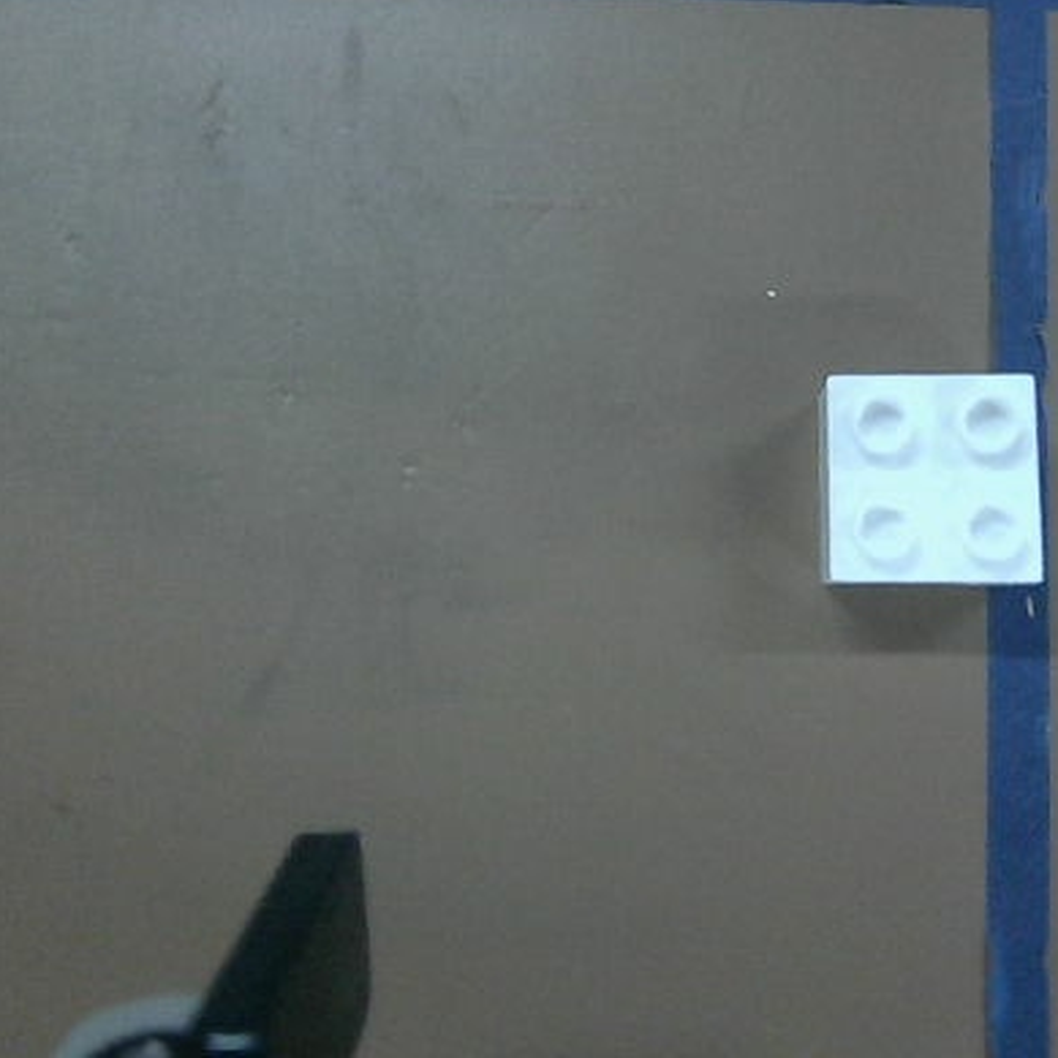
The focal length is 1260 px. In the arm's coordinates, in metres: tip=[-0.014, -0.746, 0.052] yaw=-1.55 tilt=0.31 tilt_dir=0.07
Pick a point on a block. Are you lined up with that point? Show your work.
Block: pixel (928, 458)
Spot straight below the gripper: (724, 827)
Error right in the image ≈ 0.032 m
Error up in the image ≈ 0.056 m
Image right, in the arm's axes = (cos(yaw), sin(yaw)) = (cos(-1.55), sin(-1.55)) = (0.021, -1.000)
Image up, in the arm's axes = (-sin(yaw), cos(yaw)) = (1.000, 0.021)
Move = error right · image right + error up · image up = 0.032 · (0.021, -1.000) + 0.056 · (1.000, 0.021) = (0.057, -0.031) m
New position = tip + move = (-0.014, -0.746) + (0.057, -0.031) = (0.043, -0.777) m
Distance to move = √(0.057² + (-0.031)²) = 0.065 m
Lined up (within 0.02 m)? 0.065 ≥ 0.02, so no
